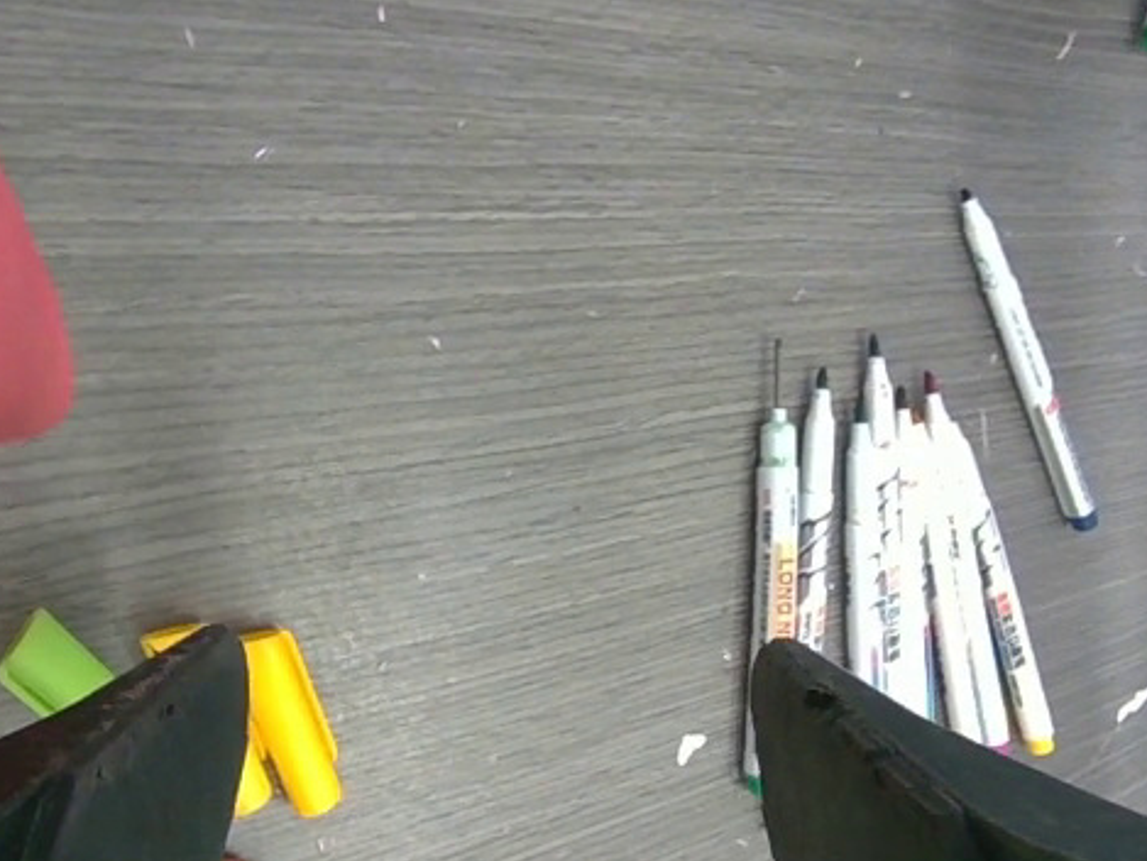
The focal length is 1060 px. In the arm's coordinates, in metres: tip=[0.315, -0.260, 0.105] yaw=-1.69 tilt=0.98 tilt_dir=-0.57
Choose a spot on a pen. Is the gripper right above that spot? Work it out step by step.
Pen: at (984, 245)
Where the gripper would land: (273, 609)
Error right in the picture ~ 0.226 m
Error up in the picture ~ 0.103 m
Picture right, in the arm's axes = (cos(yaw), sin(yaw)) = (cos(-1.69), sin(-1.69)) = (-0.119, -0.993)
Picture up, in the arm's axes = (-sin(yaw), cos(yaw)) = (0.993, -0.119)
Move = error right * picture right + error up * picture up = 0.226 * (-0.119, -0.993) + 0.103 * (0.993, -0.119) = (0.075, -0.237) m
New position = tip + move = (0.315, -0.260) + (0.075, -0.237) = (0.390, -0.497) m
Distance to move = sqrt(0.075**2 + (-0.237)**2) = 0.249 m
Lined up (within 0.02 m)? 0.249 >= 0.02, so no
